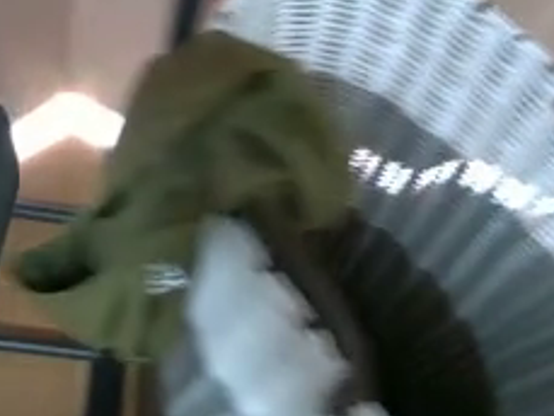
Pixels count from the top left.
Please identify which of pixel (429, 47) and pixel (61, 100) is nearest the camera.
[A] pixel (61, 100)
[B] pixel (429, 47)
B
Say whether pixel (504, 192) is located less than 300 mm from the camera that shot this.
[A] Yes
[B] No
B
From this vantage point, how far off is pixel (373, 30)?
[A] 1514 mm
[B] 979 mm
[C] 633 mm
C
Is pixel (342, 15) less than 1000 mm from the camera?
[A] No
[B] Yes
B
Let me know whether pixel (552, 291) is farther from the camera than 300 mm.
[A] Yes
[B] No
A
So how far away from us is pixel (30, 402) in this picture?
[A] 1602 mm
[B] 3328 mm
[C] 6915 mm
[D] 771 mm
D
